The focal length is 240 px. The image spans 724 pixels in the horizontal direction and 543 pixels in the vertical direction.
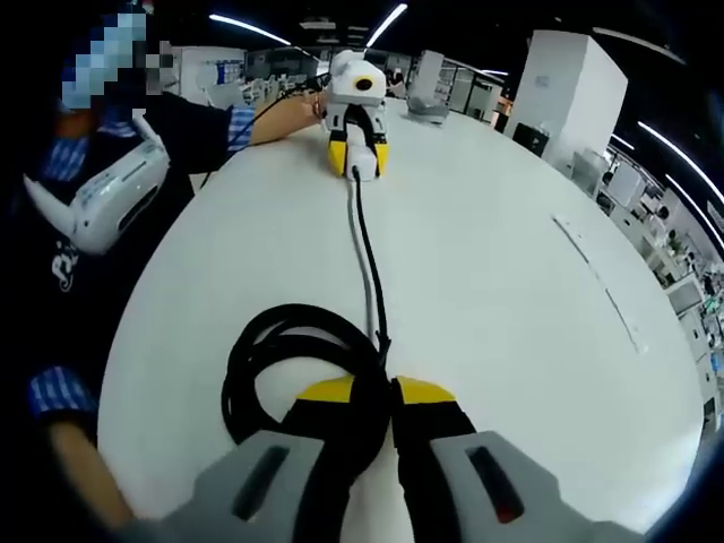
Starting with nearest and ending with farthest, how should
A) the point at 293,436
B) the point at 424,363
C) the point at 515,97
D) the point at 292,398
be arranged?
the point at 293,436, the point at 292,398, the point at 424,363, the point at 515,97

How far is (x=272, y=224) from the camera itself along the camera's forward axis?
0.208 metres

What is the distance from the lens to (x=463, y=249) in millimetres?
224

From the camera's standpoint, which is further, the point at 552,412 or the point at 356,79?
the point at 356,79

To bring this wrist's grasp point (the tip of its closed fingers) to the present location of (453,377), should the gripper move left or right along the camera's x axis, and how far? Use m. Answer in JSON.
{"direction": "right", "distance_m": 0.037}

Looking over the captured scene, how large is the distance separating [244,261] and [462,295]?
0.176m

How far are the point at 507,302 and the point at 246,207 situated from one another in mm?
273

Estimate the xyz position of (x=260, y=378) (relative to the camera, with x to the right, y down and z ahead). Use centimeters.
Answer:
(-6.5, 5.9, 11.6)

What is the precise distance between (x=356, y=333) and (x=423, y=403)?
0.065 metres

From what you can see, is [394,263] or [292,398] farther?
[394,263]

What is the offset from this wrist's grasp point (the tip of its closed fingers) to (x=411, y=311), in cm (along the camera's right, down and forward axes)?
(1.4, -3.0, 3.7)

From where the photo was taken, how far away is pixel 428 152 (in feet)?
1.455

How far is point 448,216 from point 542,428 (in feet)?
0.769

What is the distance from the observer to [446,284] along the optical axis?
0.615ft

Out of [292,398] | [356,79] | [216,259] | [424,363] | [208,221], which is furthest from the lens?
[356,79]

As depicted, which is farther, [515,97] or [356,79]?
[515,97]

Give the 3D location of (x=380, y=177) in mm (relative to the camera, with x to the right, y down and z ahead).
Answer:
(7, -135, 309)

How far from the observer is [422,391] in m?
0.092

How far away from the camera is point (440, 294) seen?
17.9 centimetres

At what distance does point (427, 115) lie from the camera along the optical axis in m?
0.687

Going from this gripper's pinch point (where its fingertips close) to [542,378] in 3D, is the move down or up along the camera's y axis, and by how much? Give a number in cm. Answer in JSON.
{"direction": "down", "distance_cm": 2.3}

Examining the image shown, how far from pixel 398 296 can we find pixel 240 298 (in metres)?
0.114

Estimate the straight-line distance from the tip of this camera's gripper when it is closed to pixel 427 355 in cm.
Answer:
2.6

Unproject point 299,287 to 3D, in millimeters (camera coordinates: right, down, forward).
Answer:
(-54, 9, 163)

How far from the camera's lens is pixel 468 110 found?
5052 mm

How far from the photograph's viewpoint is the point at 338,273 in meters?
0.178

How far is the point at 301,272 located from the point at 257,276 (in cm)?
3.5
